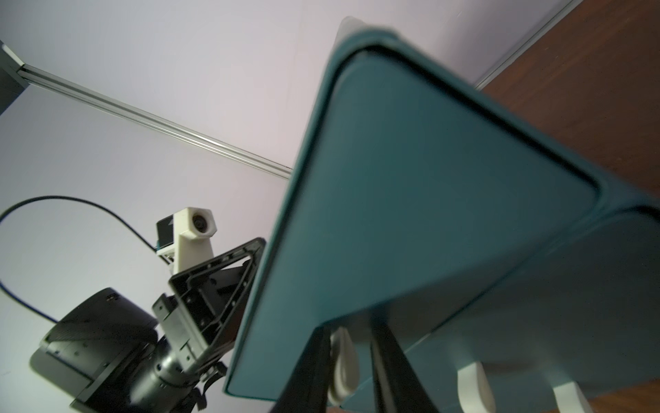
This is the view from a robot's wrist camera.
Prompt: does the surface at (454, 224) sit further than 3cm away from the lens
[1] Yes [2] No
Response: 1

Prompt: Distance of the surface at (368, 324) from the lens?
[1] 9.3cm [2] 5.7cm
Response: 1

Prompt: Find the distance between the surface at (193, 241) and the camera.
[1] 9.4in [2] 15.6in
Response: 1

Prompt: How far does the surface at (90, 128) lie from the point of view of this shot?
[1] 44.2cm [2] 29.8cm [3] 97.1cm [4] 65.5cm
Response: 4

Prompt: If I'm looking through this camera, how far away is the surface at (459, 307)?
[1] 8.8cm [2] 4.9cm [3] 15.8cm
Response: 1

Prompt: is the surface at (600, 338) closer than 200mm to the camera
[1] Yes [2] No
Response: 1

